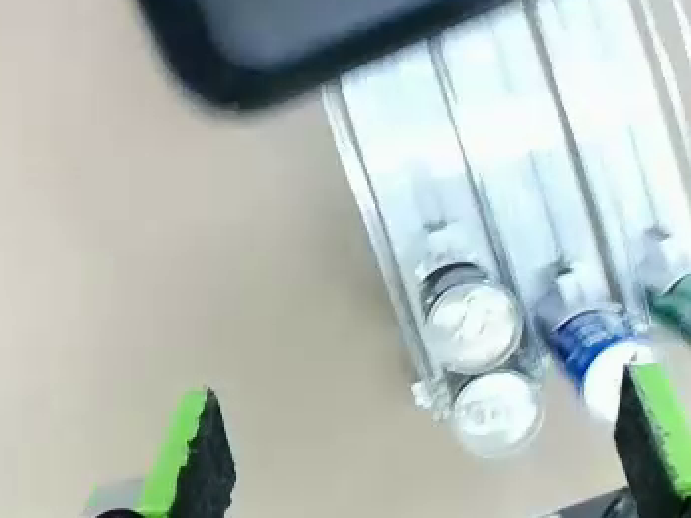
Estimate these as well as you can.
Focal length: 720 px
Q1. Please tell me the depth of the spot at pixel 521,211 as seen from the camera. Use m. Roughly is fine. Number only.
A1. 0.49

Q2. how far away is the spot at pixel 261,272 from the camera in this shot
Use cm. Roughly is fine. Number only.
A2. 52

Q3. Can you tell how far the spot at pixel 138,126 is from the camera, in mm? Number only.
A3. 503

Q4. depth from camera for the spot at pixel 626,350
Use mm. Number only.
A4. 368

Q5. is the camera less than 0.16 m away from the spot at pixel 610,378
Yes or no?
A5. No

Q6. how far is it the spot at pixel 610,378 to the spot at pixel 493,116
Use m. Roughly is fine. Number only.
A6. 0.20

